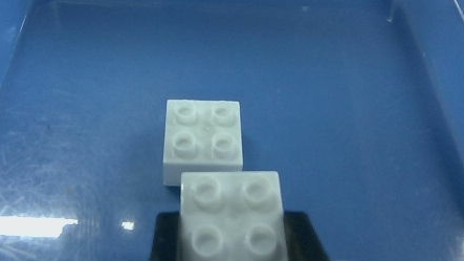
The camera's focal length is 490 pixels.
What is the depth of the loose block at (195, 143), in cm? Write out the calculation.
Actual size ≈ 3.1 cm
Edges: (164, 143), (241, 143)
Size in pixels = 241 - 164 = 77 px
Depth = focal length × actual size / size in pixels = 490 × 3.1 / 77 = 19.7 cm
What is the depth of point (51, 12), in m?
0.278
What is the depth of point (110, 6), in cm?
28.2
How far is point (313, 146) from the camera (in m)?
0.224
